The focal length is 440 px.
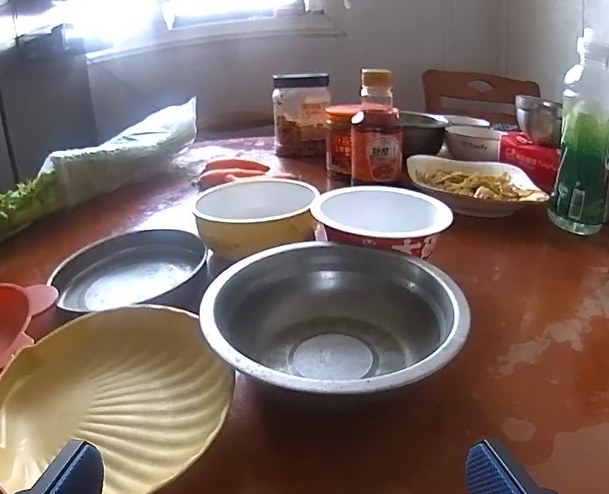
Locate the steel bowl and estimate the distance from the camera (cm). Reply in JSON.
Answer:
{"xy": [335, 315], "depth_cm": 29.0}

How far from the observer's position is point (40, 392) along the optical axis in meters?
0.214

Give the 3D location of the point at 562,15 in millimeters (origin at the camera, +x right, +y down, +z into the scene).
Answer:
(793, -759, 1044)

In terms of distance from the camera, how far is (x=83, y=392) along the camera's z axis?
0.222m

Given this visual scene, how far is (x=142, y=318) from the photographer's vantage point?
0.259 m

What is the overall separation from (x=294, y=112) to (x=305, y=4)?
3.191 ft

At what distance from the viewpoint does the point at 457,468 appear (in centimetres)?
17.9

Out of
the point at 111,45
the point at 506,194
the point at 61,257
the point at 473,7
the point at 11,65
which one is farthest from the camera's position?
the point at 473,7

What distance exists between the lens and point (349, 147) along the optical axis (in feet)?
1.842

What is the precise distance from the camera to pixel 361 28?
55.39 inches

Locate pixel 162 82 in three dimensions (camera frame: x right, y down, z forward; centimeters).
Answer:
(-50.2, -61.4, 144.7)

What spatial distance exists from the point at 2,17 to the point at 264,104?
0.942 m

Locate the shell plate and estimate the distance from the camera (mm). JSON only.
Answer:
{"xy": [113, 399], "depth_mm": 217}

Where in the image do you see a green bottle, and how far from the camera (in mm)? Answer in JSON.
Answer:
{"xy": [586, 138], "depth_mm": 393}

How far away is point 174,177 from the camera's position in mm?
652

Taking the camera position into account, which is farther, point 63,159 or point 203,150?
point 203,150

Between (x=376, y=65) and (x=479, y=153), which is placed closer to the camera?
(x=479, y=153)

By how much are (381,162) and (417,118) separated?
1.000 ft

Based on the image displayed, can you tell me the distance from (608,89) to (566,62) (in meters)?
0.955

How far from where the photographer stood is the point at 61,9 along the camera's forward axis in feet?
3.668
